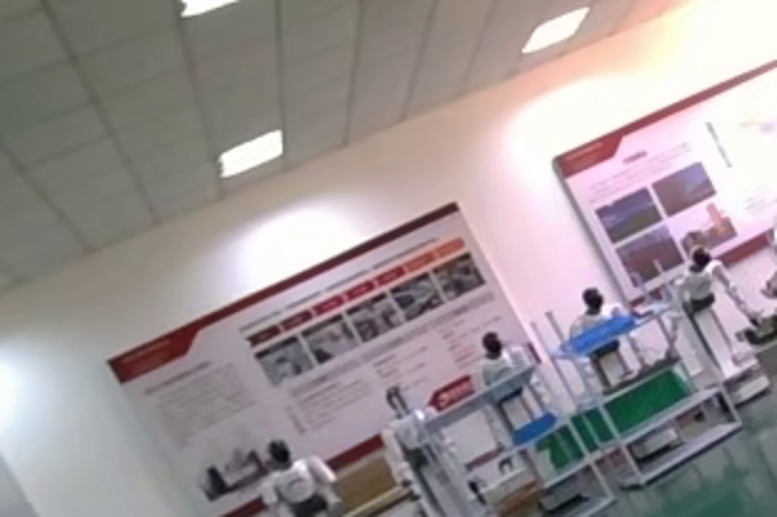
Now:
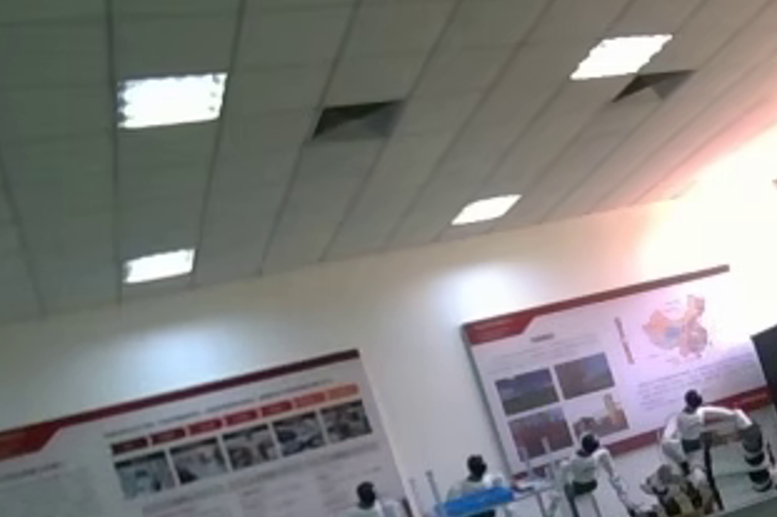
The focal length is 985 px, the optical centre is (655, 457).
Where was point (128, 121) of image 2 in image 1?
[189, 8]
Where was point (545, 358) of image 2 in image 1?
[642, 177]
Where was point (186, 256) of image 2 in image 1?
[274, 138]
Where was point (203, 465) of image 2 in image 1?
[335, 343]
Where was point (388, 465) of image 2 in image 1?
[507, 313]
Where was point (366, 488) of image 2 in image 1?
[490, 338]
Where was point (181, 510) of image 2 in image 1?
[324, 389]
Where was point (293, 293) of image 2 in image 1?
[382, 156]
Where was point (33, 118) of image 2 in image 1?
[101, 24]
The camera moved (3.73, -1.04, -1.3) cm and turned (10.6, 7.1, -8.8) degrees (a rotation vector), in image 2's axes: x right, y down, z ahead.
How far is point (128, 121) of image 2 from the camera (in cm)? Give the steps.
Match in image 1: (189, 8)
Lens distortion: small
Without the rotation = (189, 8) rotated by (-10.6, -7.1, 8.8) degrees = (133, 120)
Disparity in x = 133 - 128 = 5 px, too small to triangulate
Estimated depth ≈ 481.5 cm
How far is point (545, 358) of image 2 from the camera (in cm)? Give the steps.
Match in image 1: (642, 177)
Lens distortion: small
Without the rotation = (642, 177) rotated by (-10.6, -7.1, 8.8) degrees = (550, 356)
Disparity in x = 550 - 545 = 5 px, too small to triangulate
Estimated depth ≈ 802.4 cm
